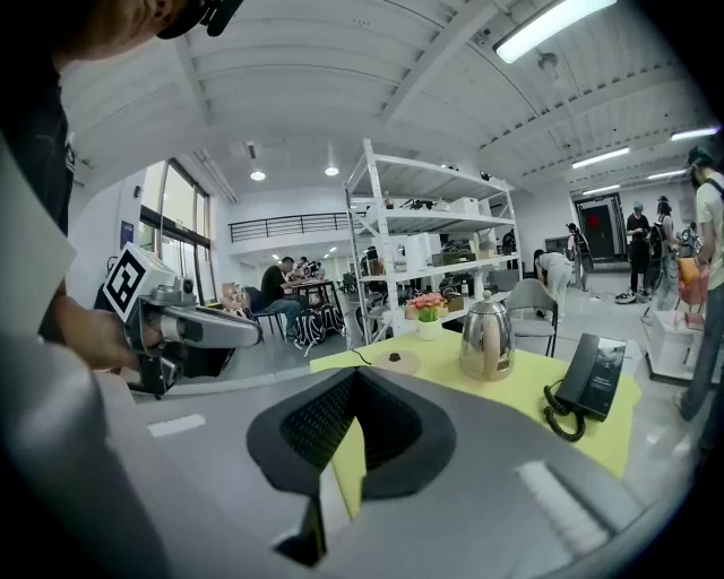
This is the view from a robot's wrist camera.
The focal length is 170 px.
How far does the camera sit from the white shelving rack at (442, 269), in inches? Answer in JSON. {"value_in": 46.7}
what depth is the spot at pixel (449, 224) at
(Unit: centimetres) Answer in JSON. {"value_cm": 161.0}
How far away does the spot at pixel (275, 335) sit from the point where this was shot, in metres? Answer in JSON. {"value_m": 2.678}
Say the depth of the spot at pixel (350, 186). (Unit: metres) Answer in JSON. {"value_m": 1.492}
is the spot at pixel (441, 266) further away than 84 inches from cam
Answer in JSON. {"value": false}
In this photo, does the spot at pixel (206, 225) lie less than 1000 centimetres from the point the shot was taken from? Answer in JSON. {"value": true}
